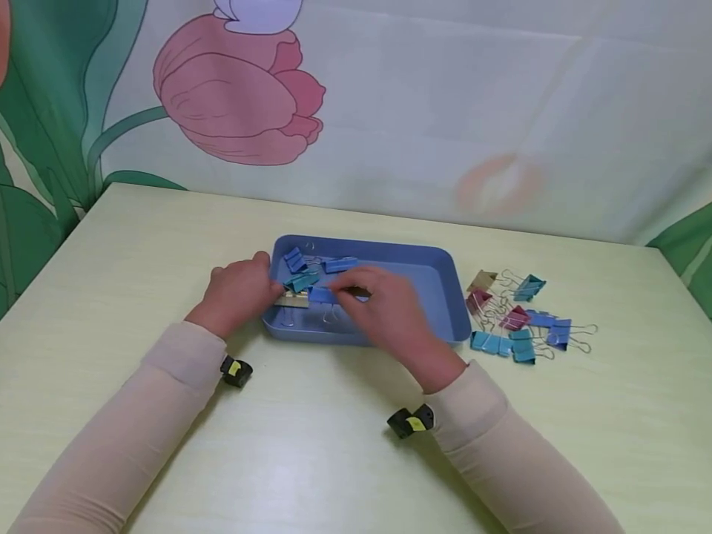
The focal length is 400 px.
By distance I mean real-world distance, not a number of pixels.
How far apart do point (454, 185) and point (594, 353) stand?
344 millimetres

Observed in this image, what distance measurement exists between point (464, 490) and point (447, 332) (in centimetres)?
21.5

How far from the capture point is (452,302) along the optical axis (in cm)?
58.3

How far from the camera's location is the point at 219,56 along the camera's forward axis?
19.38 inches

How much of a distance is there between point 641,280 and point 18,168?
94.8 cm

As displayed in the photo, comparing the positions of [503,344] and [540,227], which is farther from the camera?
[540,227]

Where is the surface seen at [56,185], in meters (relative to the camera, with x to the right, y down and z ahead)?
(-0.438, -0.132, 0.551)

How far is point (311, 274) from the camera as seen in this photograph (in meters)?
0.575

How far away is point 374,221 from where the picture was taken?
2.320 feet

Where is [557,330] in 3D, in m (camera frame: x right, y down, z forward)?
(0.286, 0.101, 0.589)

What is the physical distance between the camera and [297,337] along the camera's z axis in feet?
1.618

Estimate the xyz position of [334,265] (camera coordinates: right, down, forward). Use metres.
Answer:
(-0.033, -0.002, 0.593)

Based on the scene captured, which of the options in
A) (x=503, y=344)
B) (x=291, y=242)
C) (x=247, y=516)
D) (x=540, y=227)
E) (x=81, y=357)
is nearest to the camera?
(x=247, y=516)

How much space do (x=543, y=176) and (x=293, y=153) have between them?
404 mm

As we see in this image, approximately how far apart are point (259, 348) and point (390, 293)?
0.660ft

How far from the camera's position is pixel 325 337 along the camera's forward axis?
0.492 metres

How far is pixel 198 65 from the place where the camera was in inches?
19.73

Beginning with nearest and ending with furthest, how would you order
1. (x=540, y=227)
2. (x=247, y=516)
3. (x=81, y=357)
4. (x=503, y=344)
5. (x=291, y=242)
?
(x=247, y=516) < (x=81, y=357) < (x=503, y=344) < (x=291, y=242) < (x=540, y=227)

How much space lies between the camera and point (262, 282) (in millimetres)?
457

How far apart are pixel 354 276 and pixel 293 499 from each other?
0.826 ft

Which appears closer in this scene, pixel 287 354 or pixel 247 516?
pixel 247 516

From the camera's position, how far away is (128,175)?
658mm
